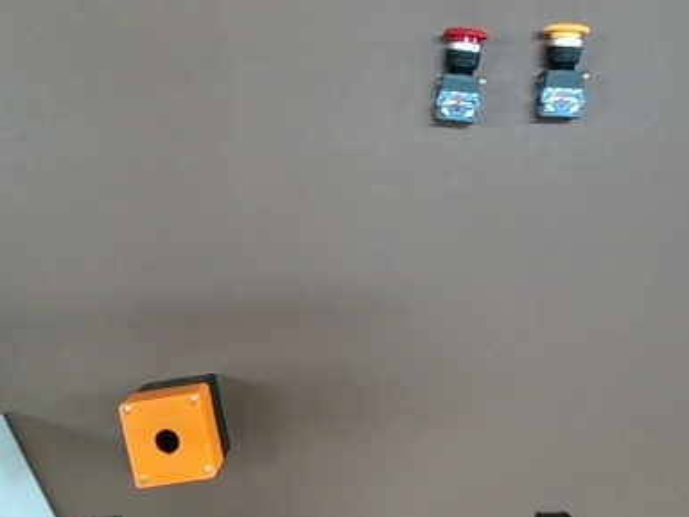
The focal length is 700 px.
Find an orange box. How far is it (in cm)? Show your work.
Pixel: (174, 424)
Edge pixels: (126, 439), (225, 423)
Size in pixels = sqrt((225 - 126)**2 + (439 - 423)**2) = 100 px
Actual size ~ 8.6 cm
Depth = focal length * actual size / size in pixels = 700 * 8.6 / 100 = 60.2 cm
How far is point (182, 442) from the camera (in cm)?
60.0
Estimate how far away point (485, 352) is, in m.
0.645
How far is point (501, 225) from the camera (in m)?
0.628
